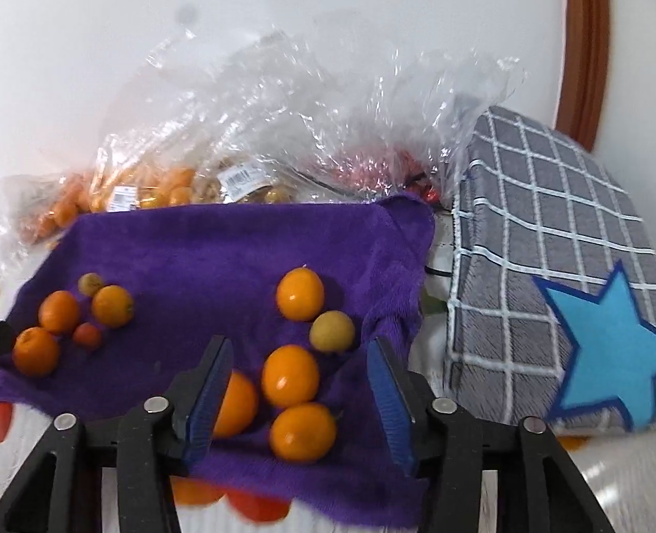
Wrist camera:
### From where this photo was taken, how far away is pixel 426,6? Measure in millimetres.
287 mm

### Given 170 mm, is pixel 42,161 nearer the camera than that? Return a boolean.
false

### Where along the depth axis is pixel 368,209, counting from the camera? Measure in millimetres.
253 mm

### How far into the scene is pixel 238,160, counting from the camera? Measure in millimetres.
310 mm

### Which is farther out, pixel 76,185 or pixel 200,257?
pixel 76,185

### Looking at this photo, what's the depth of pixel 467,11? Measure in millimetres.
287 mm

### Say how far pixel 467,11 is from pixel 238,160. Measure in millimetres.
357 mm

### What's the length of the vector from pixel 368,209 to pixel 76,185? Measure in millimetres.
409 mm

